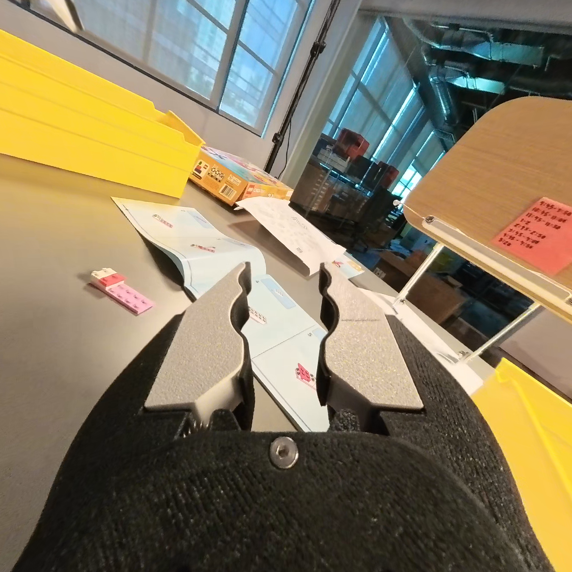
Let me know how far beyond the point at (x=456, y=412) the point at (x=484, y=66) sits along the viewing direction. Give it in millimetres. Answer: 3055 millimetres
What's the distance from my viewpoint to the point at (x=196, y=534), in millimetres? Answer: 40 millimetres
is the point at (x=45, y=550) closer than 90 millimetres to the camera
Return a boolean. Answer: true
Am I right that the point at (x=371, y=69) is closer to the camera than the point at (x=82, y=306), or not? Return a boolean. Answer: false
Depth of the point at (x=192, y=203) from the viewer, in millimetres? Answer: 432 millimetres
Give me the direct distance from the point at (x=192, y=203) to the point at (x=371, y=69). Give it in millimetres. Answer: 4943 millimetres
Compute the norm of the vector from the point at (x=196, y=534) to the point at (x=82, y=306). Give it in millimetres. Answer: 193 millimetres
